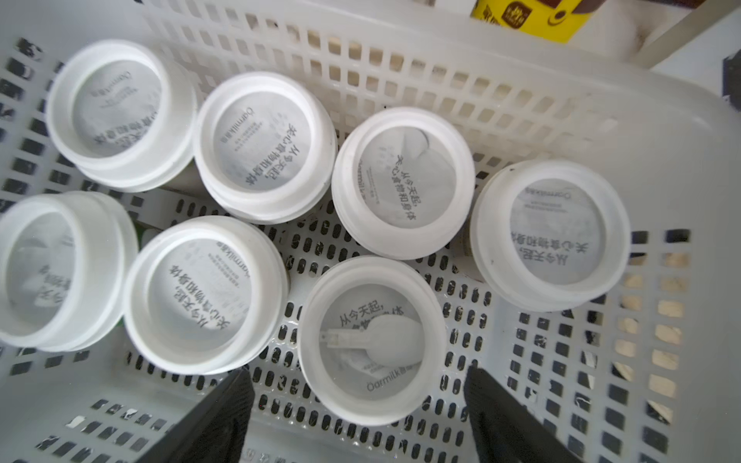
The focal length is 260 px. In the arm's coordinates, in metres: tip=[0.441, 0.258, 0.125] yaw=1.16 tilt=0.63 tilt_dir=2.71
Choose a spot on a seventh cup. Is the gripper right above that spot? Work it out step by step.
Seventh cup: pixel (371, 340)
Spot straight below the gripper: (359, 359)
Offset right in the image: about 0.006 m
Offset up in the image: about 0.008 m
Image right, in the arm's axes = (cos(yaw), sin(yaw)) = (cos(1.16), sin(1.16)) = (0.399, 0.917)
Image up, in the arm's axes = (-sin(yaw), cos(yaw)) = (-0.917, 0.399)
Move = offset right * image right + offset up * image up = 0.006 * (0.399, 0.917) + 0.008 * (-0.917, 0.399) = (-0.005, 0.009) m
New position = tip + move = (0.441, 0.258) + (-0.005, 0.009) = (0.436, 0.267) m
Distance to move = sqrt((-0.005)^2 + 0.009^2) = 0.010 m
Lined up (within 0.02 m)? 0.010 < 0.02, so yes
